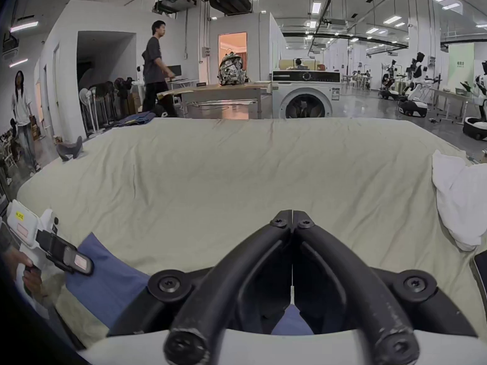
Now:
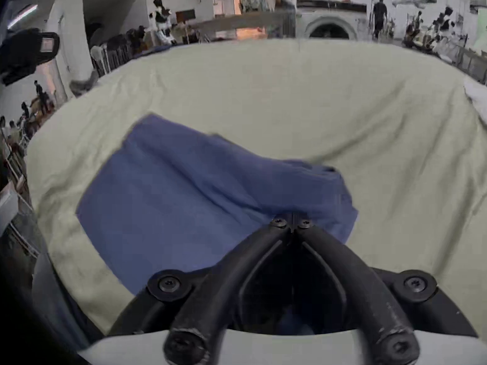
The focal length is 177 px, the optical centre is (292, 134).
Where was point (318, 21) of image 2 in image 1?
[294, 92]
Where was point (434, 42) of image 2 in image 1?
[409, 90]
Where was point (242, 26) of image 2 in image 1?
[221, 99]
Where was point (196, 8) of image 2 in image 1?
[183, 65]
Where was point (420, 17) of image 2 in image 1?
[394, 65]
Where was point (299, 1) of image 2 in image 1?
[276, 73]
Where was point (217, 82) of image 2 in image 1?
[192, 199]
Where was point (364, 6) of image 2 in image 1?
[338, 73]
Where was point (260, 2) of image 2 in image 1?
[238, 75]
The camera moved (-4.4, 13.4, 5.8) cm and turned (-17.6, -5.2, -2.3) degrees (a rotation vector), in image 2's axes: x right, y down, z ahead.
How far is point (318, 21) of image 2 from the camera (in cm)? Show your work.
In image 1: (294, 92)
Lens distortion: too large to triangulate
Depth by eye ≈ 123.7 cm
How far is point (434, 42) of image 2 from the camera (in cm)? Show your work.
In image 1: (409, 90)
Lens distortion: too large to triangulate
Depth by eye ≈ 287.7 cm
